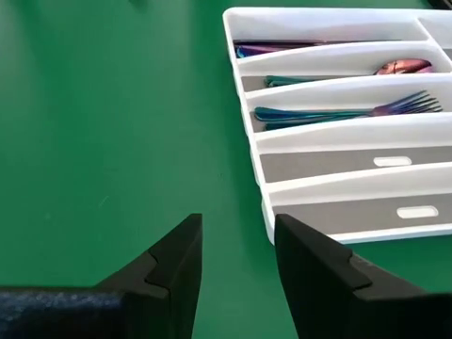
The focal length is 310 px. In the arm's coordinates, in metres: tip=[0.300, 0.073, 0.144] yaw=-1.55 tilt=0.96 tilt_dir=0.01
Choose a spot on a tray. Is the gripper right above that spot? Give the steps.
Tray: at (383, 178)
Going straight down, the gripper lands at: (222, 304)
Gap right in the image ≈ 0.151 m
Gap up in the image ≈ 0.107 m
Image right, in the arm's axes = (cos(yaw), sin(yaw)) = (cos(-1.55), sin(-1.55)) = (0.021, -1.000)
Image up, in the arm's axes = (-sin(yaw), cos(yaw)) = (1.000, 0.021)
Move = gap right * image right + gap up * image up = 0.151 * (0.021, -1.000) + 0.107 * (1.000, 0.021) = (0.110, -0.149) m
New position = tip + move = (0.300, 0.073) + (0.110, -0.149) = (0.410, -0.076) m
Length of the move = sqrt(0.110^2 + (-0.149)^2) = 0.185 m
Lined up (within 0.02 m)? 0.185 >= 0.02, so no
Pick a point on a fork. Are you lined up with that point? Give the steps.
Fork: at (419, 103)
Going straight down, the gripper lands at: (222, 304)
Gap right in the image ≈ 0.234 m
Gap up in the image ≈ 0.217 m
Image right, in the arm's axes = (cos(yaw), sin(yaw)) = (cos(-1.55), sin(-1.55)) = (0.021, -1.000)
Image up, in the arm's axes = (-sin(yaw), cos(yaw)) = (1.000, 0.021)
Move = gap right * image right + gap up * image up = 0.234 * (0.021, -1.000) + 0.217 * (1.000, 0.021) = (0.222, -0.229) m
New position = tip + move = (0.300, 0.073) + (0.222, -0.229) = (0.522, -0.156) m
Length of the move = sqrt(0.222^2 + (-0.229)^2) = 0.319 m
Lined up (within 0.02 m)? 0.319 >= 0.02, so no
